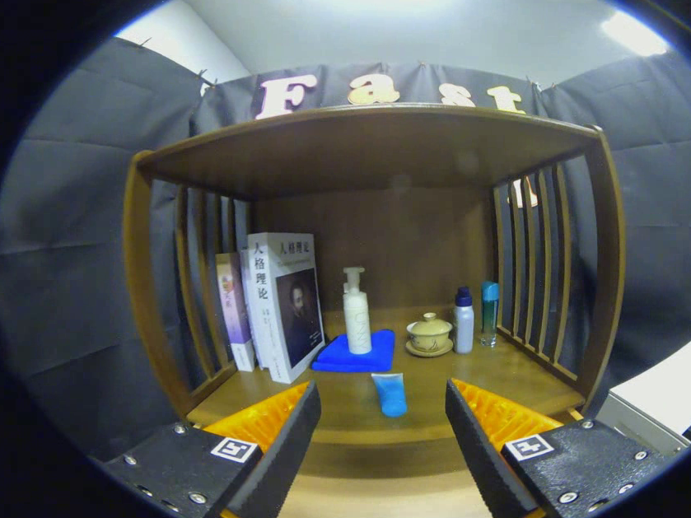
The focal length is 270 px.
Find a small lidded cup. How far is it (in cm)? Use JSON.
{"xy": [429, 332], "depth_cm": 44.6}
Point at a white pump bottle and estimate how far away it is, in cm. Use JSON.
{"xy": [356, 314], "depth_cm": 46.1}
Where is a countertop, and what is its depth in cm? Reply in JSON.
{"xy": [505, 376], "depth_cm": 35.6}
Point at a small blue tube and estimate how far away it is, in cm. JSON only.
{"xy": [389, 394], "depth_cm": 31.8}
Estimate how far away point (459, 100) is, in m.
1.005
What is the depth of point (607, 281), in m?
0.224
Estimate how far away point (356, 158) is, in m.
0.328
